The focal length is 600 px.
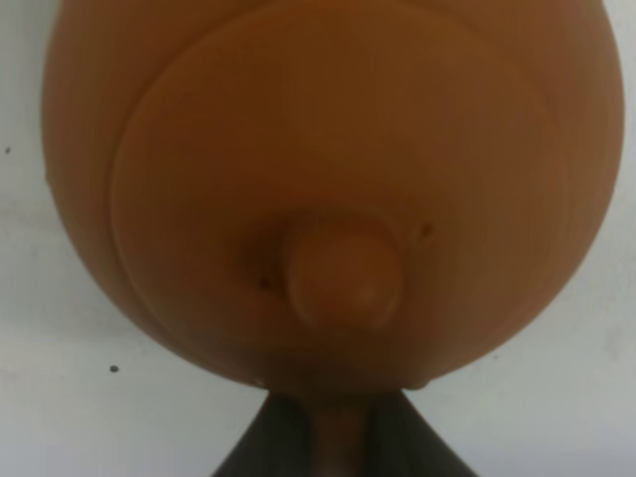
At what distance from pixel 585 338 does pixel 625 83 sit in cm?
8.2

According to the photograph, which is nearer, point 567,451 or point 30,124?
point 30,124

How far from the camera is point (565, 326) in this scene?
18.5 centimetres

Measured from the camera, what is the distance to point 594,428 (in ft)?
0.70

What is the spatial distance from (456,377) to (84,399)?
0.12m

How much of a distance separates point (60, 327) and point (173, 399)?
1.72 inches

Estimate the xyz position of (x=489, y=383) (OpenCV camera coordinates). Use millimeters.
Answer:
(56, 48, 198)

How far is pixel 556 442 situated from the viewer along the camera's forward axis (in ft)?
0.71

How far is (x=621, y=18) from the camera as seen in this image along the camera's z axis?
0.436ft

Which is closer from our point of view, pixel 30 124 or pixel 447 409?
pixel 30 124

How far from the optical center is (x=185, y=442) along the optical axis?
21.2 centimetres

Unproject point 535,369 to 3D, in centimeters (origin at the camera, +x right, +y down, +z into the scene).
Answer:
(7.0, 4.3, 19.5)

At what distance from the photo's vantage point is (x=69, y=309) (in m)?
0.18

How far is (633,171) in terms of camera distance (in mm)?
155

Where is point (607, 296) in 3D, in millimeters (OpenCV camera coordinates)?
(85, 18, 178)

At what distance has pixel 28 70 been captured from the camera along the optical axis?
5.37 inches

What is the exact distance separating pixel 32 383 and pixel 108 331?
1.40 inches

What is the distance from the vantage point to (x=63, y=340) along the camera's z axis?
0.600 ft

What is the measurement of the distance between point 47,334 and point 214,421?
0.202 feet

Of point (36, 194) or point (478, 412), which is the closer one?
point (36, 194)

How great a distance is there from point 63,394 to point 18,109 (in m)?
0.10
